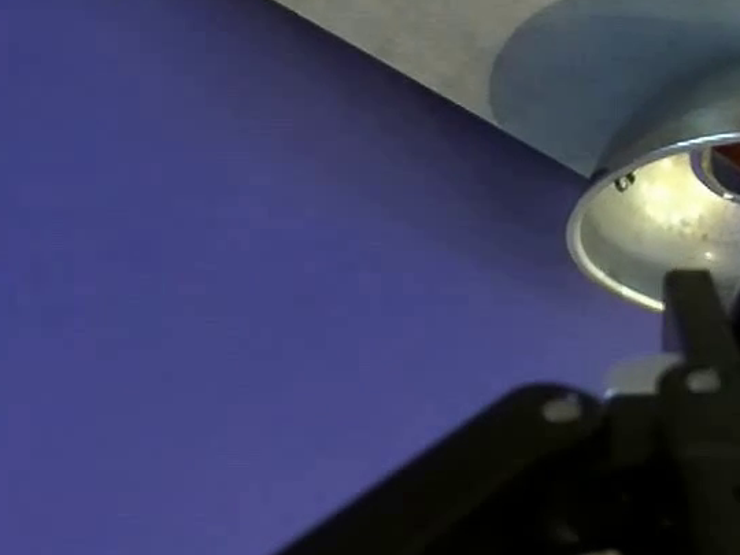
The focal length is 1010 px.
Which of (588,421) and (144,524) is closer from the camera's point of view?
(588,421)

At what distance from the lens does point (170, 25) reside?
1.467 feet

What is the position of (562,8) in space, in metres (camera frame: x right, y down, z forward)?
(0.084, -0.119, 0.434)

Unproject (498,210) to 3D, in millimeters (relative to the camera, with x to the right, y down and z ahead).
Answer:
(69, -36, 539)

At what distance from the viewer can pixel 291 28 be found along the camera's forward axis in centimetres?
48.1

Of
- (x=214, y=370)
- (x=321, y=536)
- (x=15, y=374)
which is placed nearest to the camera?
(x=321, y=536)

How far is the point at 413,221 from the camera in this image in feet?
1.67

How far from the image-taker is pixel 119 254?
1.394 ft

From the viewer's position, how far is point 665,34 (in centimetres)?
43.7

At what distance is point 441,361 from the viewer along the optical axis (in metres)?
0.51

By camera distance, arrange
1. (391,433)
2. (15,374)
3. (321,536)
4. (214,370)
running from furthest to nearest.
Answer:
(391,433) → (214,370) → (15,374) → (321,536)

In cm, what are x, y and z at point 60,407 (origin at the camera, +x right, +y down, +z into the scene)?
(-11.3, 4.8, 40.9)

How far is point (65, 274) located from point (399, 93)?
0.18 metres

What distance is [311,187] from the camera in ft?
1.56

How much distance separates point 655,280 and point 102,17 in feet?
0.97

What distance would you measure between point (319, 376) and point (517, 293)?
12.9 centimetres

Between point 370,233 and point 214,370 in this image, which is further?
point 370,233

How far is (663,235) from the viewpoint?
518mm

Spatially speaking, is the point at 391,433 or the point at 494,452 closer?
the point at 494,452

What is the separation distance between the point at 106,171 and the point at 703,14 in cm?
25.8

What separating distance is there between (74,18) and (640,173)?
0.876 feet

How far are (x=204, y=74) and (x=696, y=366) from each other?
1.180ft

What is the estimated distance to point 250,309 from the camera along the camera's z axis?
0.45 meters
